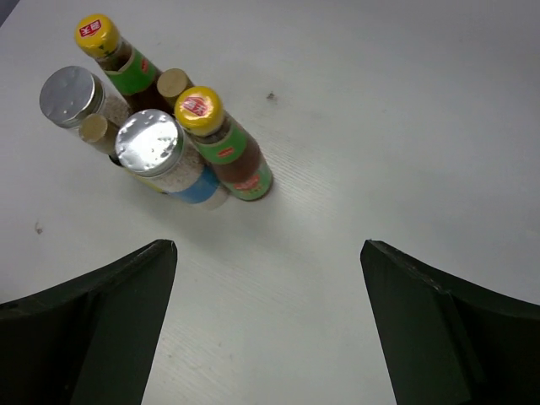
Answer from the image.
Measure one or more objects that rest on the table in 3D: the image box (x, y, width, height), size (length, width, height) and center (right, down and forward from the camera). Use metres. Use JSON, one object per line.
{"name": "yellow-capped sauce bottle", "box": [175, 86, 98, 115], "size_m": [0.043, 0.042, 0.188], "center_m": [-0.027, -0.039, 0.312]}

